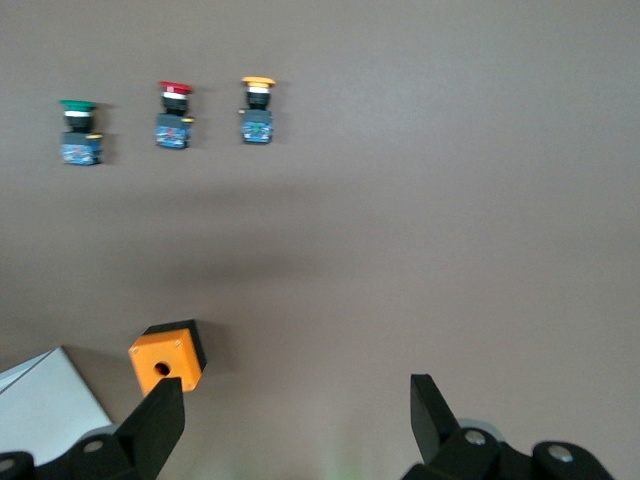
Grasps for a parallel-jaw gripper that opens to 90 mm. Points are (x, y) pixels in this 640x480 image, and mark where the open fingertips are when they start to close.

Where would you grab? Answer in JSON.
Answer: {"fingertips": [[81, 97], [88, 168]]}

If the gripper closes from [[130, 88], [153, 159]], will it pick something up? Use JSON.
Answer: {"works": false, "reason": "misses"}

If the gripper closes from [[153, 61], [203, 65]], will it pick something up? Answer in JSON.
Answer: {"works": false, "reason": "misses"}

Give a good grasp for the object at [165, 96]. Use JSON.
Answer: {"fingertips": [[156, 112], [202, 120]]}

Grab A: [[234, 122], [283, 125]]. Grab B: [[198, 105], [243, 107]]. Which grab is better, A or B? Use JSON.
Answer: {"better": "A", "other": "finger_hits_object"}

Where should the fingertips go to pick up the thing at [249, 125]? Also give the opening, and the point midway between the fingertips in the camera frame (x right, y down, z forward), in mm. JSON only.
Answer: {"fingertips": [[235, 109], [280, 113]], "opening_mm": 58, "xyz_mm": [-82, -166, 492]}

